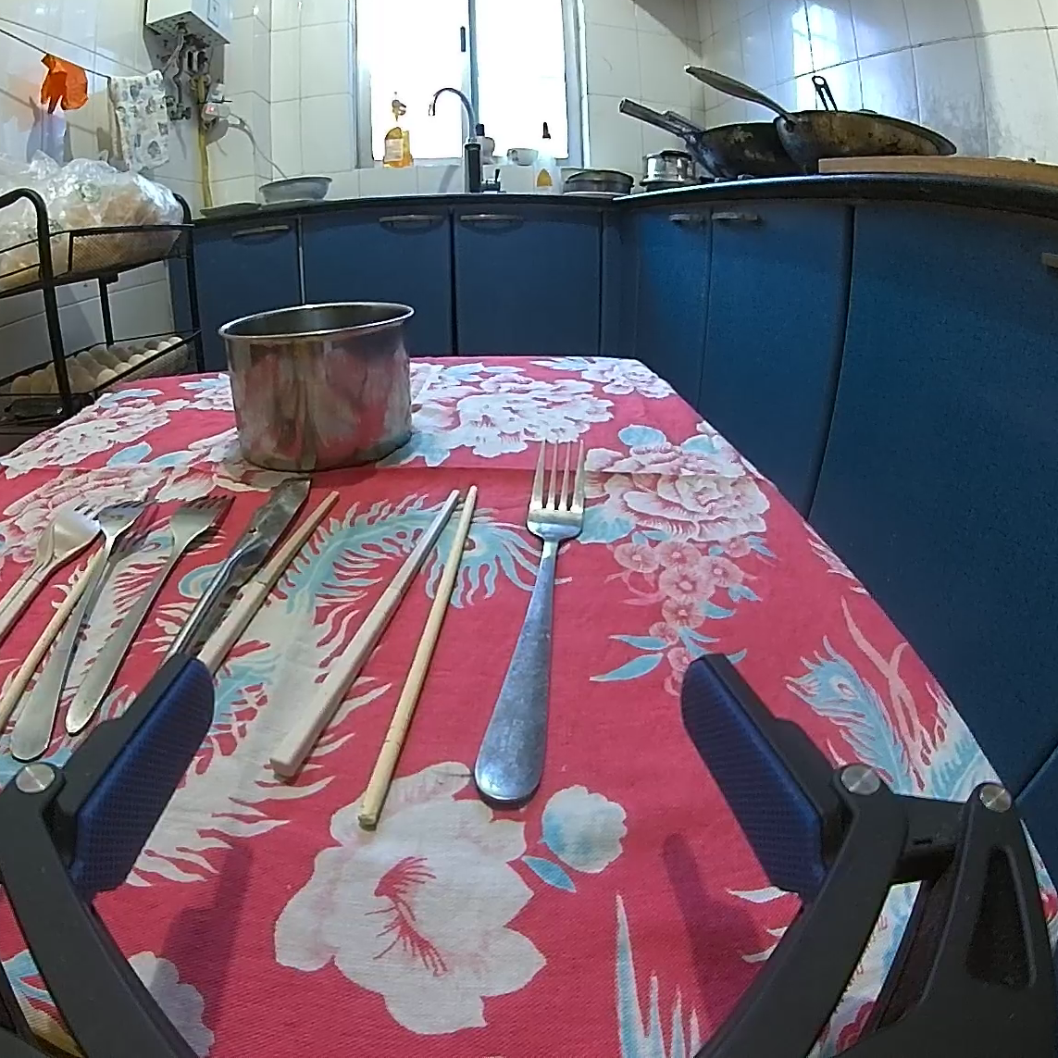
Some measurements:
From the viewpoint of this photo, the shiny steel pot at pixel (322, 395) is 299 mm away.
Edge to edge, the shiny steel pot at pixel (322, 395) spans 104 mm.
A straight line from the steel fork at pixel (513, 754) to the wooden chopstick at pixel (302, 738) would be 59 mm long.
